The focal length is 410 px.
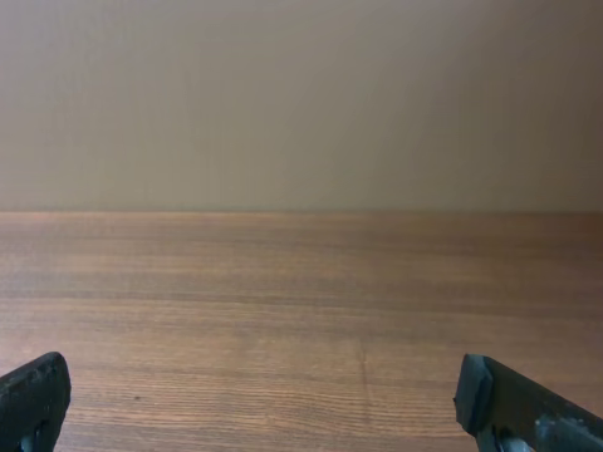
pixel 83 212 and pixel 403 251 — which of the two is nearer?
pixel 403 251

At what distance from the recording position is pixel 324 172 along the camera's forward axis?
61.7 cm

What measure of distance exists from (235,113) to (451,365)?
418 mm

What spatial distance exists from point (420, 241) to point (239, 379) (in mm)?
322

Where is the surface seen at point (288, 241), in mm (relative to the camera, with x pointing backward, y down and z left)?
(-546, 21, 19)

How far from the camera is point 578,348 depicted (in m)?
0.377

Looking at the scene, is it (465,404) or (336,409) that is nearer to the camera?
(465,404)

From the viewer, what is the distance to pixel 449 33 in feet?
1.761

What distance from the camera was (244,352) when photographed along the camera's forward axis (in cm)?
35.8

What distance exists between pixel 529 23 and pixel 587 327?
14.79 inches

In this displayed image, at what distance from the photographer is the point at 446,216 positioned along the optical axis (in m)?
0.626

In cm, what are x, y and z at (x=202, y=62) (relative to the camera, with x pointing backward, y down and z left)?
(-54.3, -22.3, 13.4)

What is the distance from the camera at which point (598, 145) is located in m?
0.609

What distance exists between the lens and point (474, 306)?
1.403ft

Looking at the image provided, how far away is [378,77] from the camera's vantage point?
559 mm

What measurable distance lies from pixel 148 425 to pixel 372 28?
1.676 ft

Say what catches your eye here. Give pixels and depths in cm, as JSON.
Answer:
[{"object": "pale wall", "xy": [275, 102], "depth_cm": 56.9}]

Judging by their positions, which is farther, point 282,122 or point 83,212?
point 83,212
